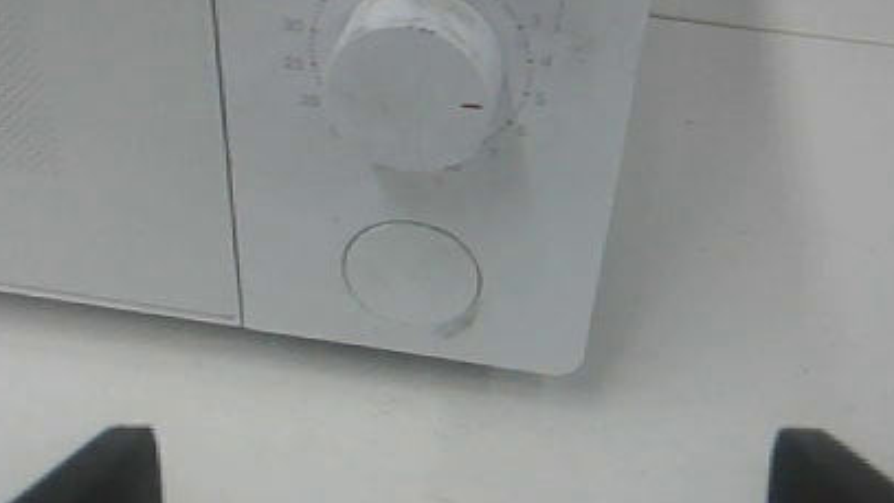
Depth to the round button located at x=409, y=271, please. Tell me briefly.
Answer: It's about 11.1 inches away.
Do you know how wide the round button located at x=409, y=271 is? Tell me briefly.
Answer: Around 1.4 inches across.
